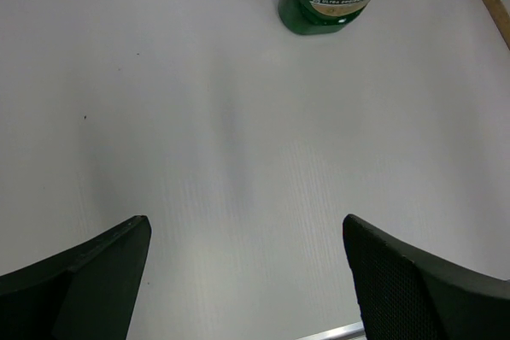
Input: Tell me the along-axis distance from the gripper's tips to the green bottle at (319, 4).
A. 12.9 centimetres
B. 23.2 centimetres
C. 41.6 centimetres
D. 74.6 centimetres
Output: B.
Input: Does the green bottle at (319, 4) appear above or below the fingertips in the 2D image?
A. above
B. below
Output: A.
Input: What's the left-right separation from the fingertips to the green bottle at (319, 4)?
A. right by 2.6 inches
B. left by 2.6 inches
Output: A.
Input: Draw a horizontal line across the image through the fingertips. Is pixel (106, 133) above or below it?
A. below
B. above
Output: B.
